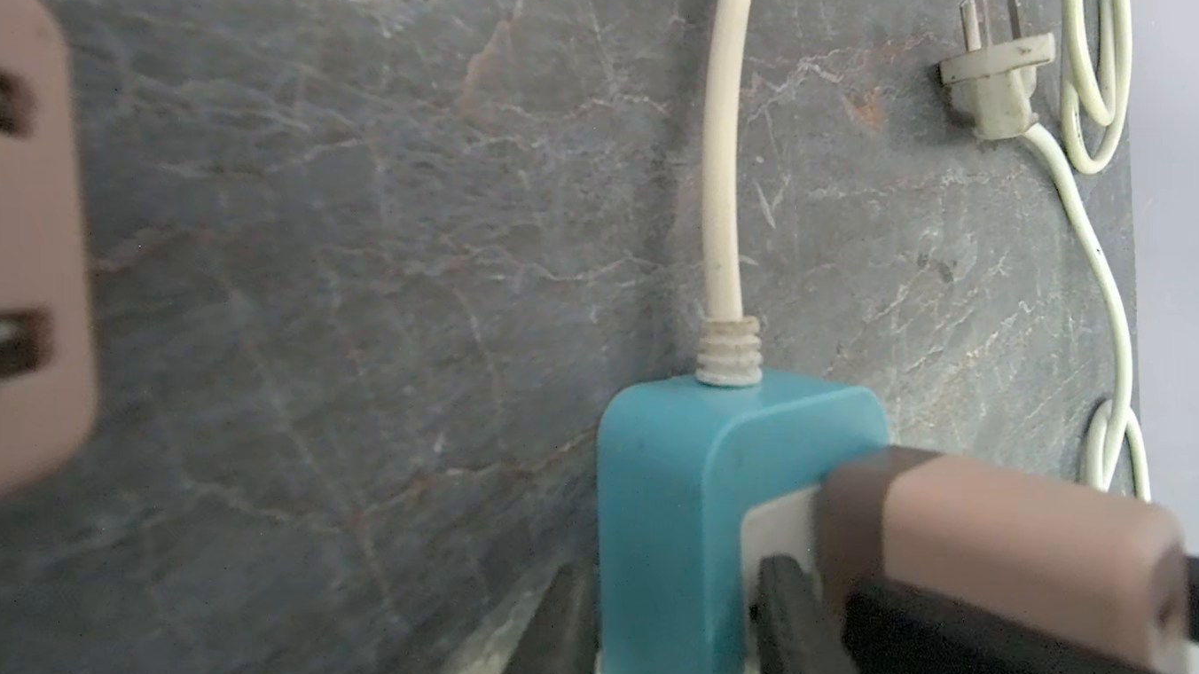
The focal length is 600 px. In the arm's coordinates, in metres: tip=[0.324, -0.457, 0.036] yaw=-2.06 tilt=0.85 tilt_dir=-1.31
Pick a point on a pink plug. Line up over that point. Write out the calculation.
Pink plug: at (996, 517)
Spot straight below the gripper: (656, 603)
Error right in the picture: about 0.026 m
Error up in the picture: about 0.016 m
Picture right, in the arm's axes = (cos(yaw), sin(yaw)) = (cos(-2.06), sin(-2.06)) = (-0.470, -0.883)
Picture up, in the arm's axes = (-sin(yaw), cos(yaw)) = (0.883, -0.470)
Move = error right * picture right + error up * picture up = 0.026 * (-0.470, -0.883) + 0.016 * (0.883, -0.470) = (0.002, -0.030) m
New position = tip + move = (0.324, -0.457) + (0.002, -0.030) = (0.326, -0.487) m
Distance to move = sqrt(0.002^2 + (-0.030)^2) = 0.030 m
Lined up already (within 0.02 m)? 0.030 >= 0.02, so no
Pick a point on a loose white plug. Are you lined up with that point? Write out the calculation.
Loose white plug: at (996, 74)
Spot straight below the gripper: (656, 603)
Error right in the picture: about 0.134 m
Error up in the picture: about 0.111 m
Picture right, in the arm's axes = (cos(yaw), sin(yaw)) = (cos(-2.06), sin(-2.06)) = (-0.470, -0.883)
Picture up, in the arm's axes = (-sin(yaw), cos(yaw)) = (0.883, -0.470)
Move = error right * picture right + error up * picture up = 0.134 * (-0.470, -0.883) + 0.111 * (0.883, -0.470) = (0.035, -0.170) m
New position = tip + move = (0.324, -0.457) + (0.035, -0.170) = (0.359, -0.627) m
Distance to move = sqrt(0.035^2 + (-0.170)^2) = 0.174 m
Lined up (within 0.02 m)? 0.174 >= 0.02, so no
